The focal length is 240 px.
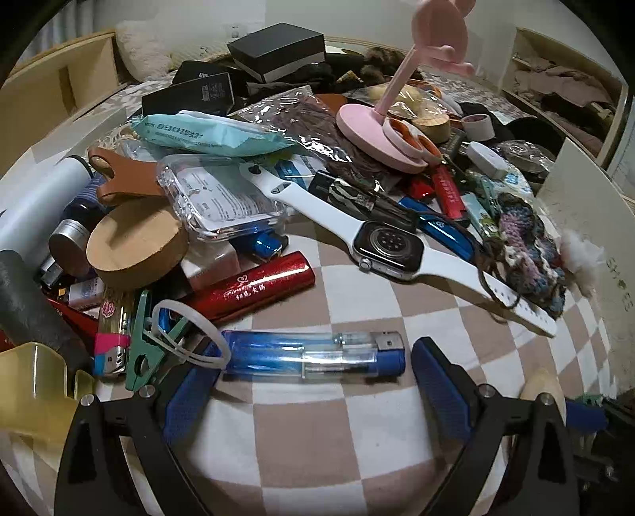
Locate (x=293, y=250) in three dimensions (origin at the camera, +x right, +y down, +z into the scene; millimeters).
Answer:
(-13, -13, 149)

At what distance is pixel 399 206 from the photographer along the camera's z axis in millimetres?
158

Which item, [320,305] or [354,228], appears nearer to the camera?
[320,305]

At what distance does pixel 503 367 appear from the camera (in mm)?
101

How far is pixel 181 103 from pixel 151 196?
158 millimetres

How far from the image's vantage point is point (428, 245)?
0.16 m

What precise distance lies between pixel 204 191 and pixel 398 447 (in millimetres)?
167

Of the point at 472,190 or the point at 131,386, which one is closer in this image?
the point at 131,386

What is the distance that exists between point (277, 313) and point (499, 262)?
165 mm

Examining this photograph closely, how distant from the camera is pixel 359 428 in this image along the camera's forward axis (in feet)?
0.28

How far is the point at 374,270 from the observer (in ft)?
0.46

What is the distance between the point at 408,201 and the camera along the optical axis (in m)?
0.17

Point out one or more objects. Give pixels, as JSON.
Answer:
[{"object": "clear blue lighter", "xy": [313, 355]}]

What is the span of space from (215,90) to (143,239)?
0.20 m

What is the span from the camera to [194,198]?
4.70 inches

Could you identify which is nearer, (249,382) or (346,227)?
(249,382)

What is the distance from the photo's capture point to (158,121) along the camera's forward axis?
5.60 inches

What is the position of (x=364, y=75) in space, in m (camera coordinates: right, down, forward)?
(0.068, -0.271, 0.251)
